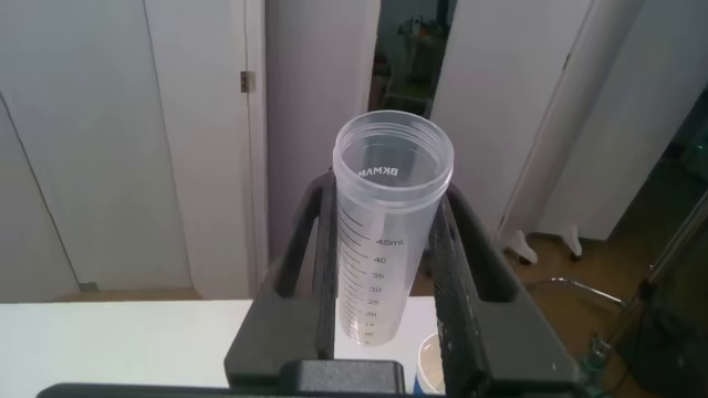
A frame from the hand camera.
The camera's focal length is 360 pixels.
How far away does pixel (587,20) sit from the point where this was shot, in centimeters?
roughly 107.3 cm

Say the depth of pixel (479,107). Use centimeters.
roughly 126.8 cm

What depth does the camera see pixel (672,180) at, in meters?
roughly 2.634 m

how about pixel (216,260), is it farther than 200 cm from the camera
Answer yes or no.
no

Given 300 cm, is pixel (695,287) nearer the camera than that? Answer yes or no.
yes

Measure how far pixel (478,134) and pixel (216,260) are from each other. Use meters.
roughly 1.043 m

